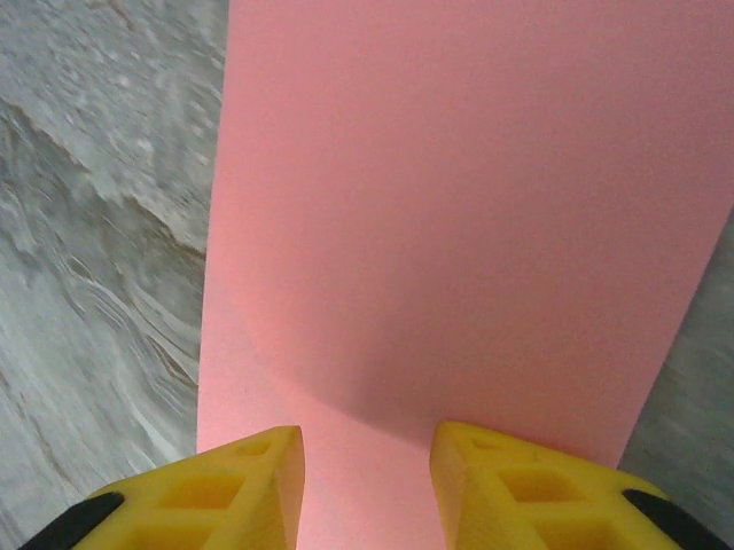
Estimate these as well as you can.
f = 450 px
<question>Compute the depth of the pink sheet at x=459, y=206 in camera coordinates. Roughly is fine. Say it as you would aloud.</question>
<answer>Eight centimetres</answer>
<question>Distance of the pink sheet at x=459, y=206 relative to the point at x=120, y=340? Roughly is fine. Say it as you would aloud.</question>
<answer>Thirteen centimetres</answer>
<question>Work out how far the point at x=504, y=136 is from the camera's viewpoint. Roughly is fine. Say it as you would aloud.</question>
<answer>Eight centimetres</answer>
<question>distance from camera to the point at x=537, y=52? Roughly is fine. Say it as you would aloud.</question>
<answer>Seven centimetres</answer>
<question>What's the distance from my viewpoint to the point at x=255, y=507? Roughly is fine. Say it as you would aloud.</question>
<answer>Six centimetres</answer>
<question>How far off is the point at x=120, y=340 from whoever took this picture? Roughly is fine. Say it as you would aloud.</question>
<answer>Fifteen centimetres</answer>
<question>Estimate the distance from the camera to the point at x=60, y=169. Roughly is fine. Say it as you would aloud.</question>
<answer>Fifteen centimetres</answer>
